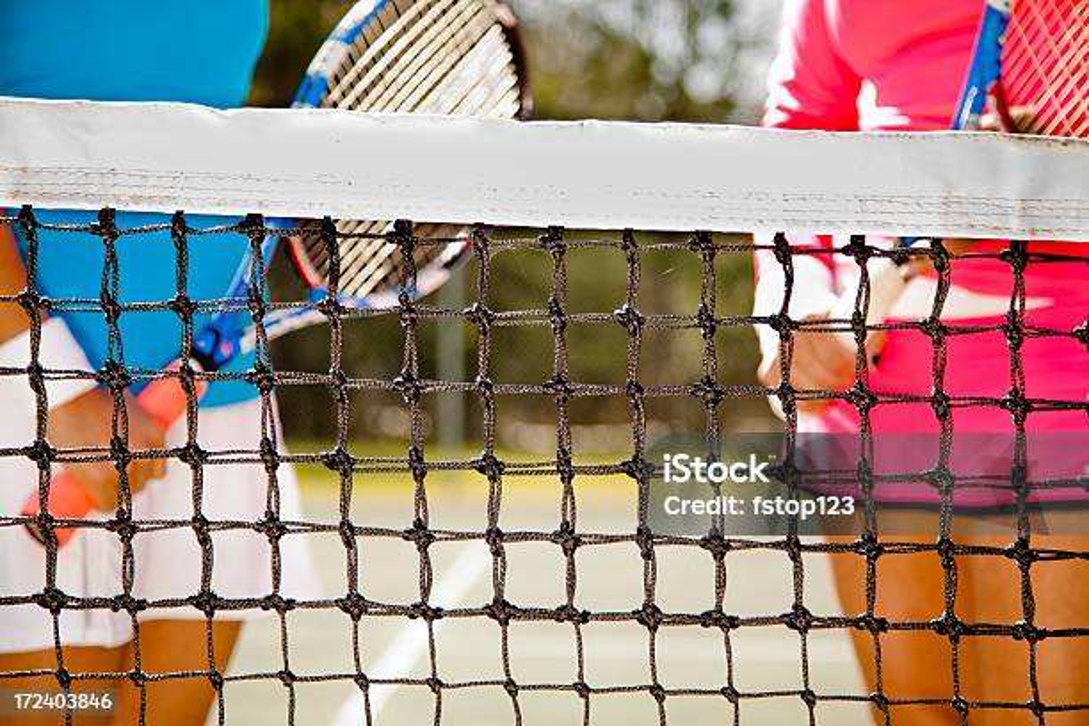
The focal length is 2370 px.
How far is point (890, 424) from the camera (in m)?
1.93
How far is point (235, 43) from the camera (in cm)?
187.2
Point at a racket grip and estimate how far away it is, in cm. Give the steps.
Location: (73, 493)
Endpoints: (32, 536), (196, 381)
Apparent size = sqrt((196 - 32)**2 + (536 - 381)**2) = 226 px
Actual size ~ 18.0 cm
Distance from the camera = focal length * actual size / apparent size = 2370 * 18.0 / 226 = 188.8 cm
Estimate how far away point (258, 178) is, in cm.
170.5
